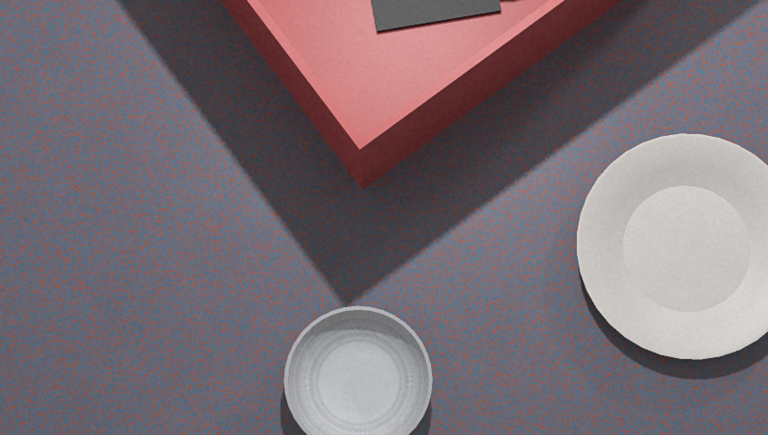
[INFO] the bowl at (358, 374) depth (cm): 141
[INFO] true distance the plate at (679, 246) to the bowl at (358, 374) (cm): 28
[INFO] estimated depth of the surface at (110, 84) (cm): 145
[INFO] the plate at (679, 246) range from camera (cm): 143
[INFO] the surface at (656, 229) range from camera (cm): 143
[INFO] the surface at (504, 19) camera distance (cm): 146
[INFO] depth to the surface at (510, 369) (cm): 142
